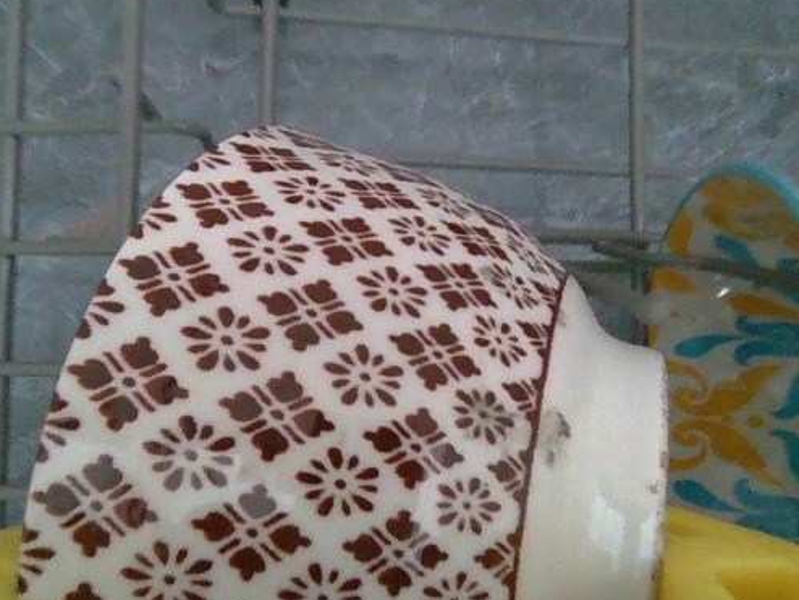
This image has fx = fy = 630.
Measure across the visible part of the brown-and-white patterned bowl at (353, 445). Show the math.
Actual size ≈ 7.1 cm
Edge pixels: (52, 405), (663, 411)
Size in pixels = √((663 − 52)² + (411 − 405)²) = 611 px
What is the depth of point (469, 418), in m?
0.068
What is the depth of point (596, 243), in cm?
20.4
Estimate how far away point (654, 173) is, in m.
0.224
